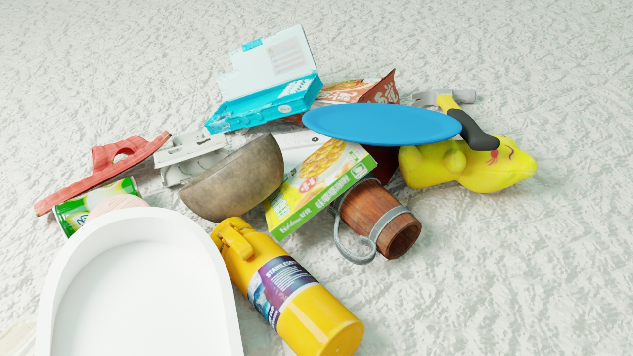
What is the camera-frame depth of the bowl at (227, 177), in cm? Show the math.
Opposite edges: (187, 207), (279, 145)
Real size across the view ≈ 16.3 cm
Size in pixels = √((279 - 187)² + (207 - 145)²) = 111 px
Focal length ≈ 450 px
Distance from the camera = focal length × real size / size in pixels = 450 × 16.3 / 111 = 66.1 cm
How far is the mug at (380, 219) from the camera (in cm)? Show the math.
Opposite edges: (347, 189), (402, 254)
Real size across the view ≈ 11.8 cm
Size in pixels = √((402 - 347)² + (254 - 189)²) = 85 px
Distance from the camera = focal length × real size / size in pixels = 450 × 11.8 / 85 = 62.5 cm
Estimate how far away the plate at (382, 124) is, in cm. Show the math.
Opposite edges: (302, 120), (462, 129)
Real size across the view ≈ 23.1 cm
Size in pixels = √((462 - 302)² + (129 - 120)²) = 160 px
Distance from the camera = focal length × real size / size in pixels = 450 × 23.1 / 160 = 65.0 cm
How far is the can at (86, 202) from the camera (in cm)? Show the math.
Opposite edges: (58, 223), (135, 181)
Real size across the view ≈ 13.3 cm
Size in pixels = √((135 - 58)² + (223 - 181)²) = 88 px
Distance from the camera = focal length × real size / size in pixels = 450 × 13.3 / 88 = 68.0 cm
